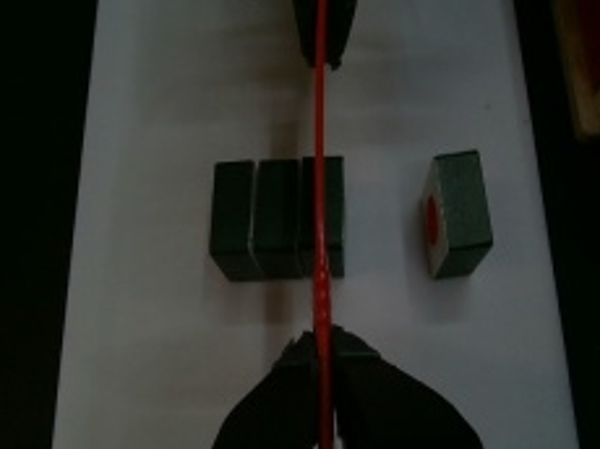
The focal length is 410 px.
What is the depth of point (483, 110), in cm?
22.0
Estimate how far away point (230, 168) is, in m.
0.19
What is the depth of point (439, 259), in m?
0.19
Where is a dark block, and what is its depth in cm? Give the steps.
Location: (233, 181)
Edge pixels: (213, 223), (252, 220)
Size in pixels = √((252 - 213)² + (223 - 220)²) = 39 px
Physical size ≈ 1.8 cm
Depth = focal length × physical size / size in pixels = 410 × 1.8 / 39 = 18.9 cm
